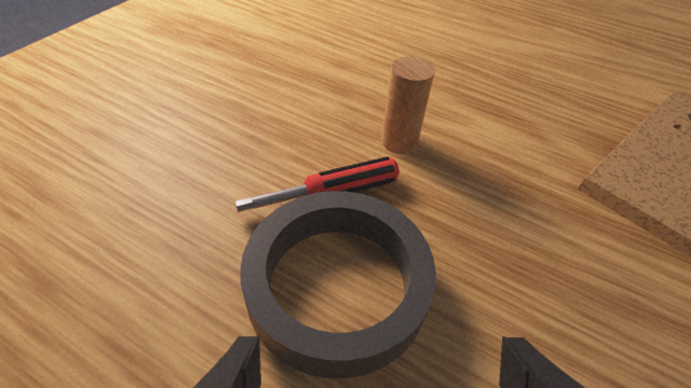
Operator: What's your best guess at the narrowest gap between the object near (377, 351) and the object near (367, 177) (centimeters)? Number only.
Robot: 0.8
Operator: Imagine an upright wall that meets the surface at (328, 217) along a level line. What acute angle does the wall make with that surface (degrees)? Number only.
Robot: 0
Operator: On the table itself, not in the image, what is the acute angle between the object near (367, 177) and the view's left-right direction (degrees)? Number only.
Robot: 21
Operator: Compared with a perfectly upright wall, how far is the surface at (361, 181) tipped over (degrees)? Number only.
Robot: 24
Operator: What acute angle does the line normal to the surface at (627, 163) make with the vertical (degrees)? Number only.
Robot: 0
